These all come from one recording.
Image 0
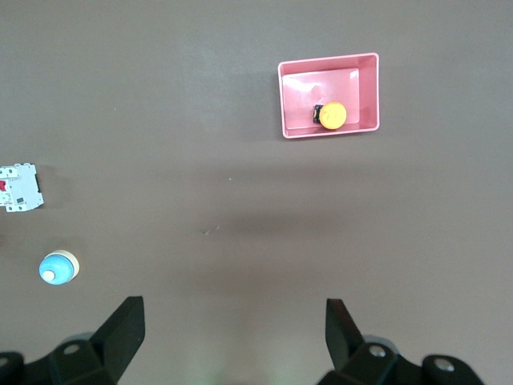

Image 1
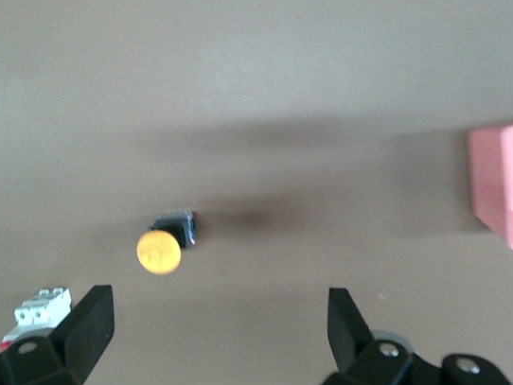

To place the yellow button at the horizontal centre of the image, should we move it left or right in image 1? Right
